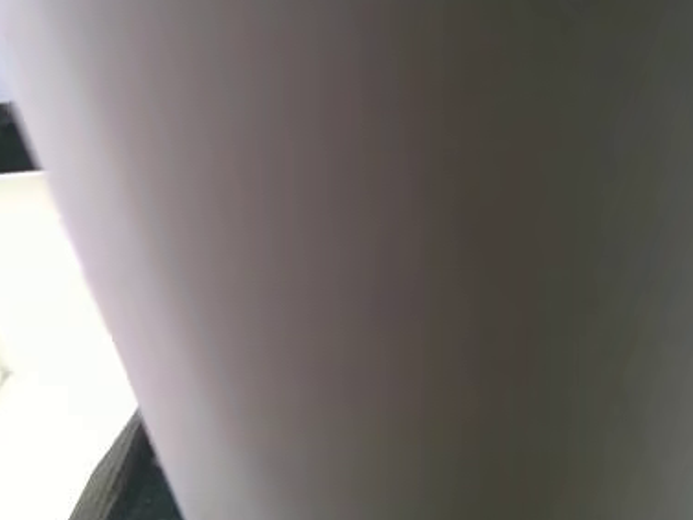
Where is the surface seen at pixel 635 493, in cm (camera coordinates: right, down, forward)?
(2.2, 1.8, 5.7)

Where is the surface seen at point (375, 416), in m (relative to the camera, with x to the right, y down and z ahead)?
(0.002, 0.011, 0.052)

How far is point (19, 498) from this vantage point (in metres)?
0.27

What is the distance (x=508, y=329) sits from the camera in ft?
0.16

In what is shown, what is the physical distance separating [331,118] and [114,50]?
1.4 cm

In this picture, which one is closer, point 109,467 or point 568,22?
point 568,22

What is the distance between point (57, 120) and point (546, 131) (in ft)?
0.10

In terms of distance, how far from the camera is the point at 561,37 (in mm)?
39

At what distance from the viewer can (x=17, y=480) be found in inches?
10.98

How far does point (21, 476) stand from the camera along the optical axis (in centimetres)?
28.1

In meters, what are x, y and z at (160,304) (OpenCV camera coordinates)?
(-0.013, 0.003, 0.053)

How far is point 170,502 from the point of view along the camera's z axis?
0.07m

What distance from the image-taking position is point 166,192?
4.7cm

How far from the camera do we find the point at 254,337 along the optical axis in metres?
0.05

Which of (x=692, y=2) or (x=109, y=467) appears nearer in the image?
(x=692, y=2)

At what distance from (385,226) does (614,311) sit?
0.054 feet

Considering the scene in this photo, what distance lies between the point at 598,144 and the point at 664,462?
2.8cm

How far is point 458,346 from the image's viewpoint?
0.159ft

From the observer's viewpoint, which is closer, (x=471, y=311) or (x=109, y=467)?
(x=471, y=311)

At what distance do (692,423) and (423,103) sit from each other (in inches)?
1.29

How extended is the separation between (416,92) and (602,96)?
0.034 feet
